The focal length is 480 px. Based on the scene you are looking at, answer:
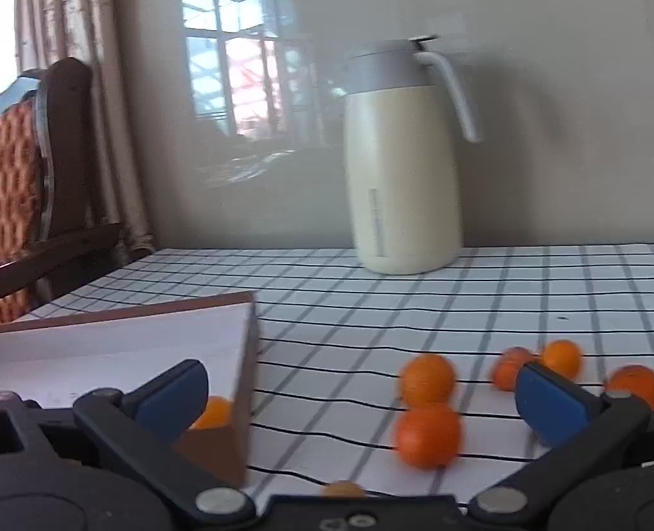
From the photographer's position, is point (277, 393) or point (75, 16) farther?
point (75, 16)

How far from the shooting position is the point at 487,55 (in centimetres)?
56.5

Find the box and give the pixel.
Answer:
(244, 394)

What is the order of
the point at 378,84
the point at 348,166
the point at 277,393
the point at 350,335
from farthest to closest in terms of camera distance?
the point at 348,166 > the point at 378,84 > the point at 350,335 > the point at 277,393

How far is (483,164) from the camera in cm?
61.5

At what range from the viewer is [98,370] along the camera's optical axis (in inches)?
16.54

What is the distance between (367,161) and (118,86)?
58.9cm

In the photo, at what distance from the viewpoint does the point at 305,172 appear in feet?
2.429

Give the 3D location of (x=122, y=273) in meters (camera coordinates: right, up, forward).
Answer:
(-0.345, -0.014, 0.754)

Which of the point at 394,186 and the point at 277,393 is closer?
the point at 277,393

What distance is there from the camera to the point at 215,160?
2.668 feet

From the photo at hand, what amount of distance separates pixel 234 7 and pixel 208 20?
0.059 meters

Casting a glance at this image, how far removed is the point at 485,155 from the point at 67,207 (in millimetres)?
730

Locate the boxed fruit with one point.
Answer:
(213, 413)

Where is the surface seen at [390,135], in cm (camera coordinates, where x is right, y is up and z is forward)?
(7.1, 14.6, 52.1)

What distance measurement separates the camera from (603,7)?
18.60 inches

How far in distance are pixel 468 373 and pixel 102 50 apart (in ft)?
2.845

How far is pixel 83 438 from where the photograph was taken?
7.9 cm

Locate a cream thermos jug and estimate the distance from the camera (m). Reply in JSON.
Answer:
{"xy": [404, 170], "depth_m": 0.526}

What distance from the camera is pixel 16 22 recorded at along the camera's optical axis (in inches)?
32.96
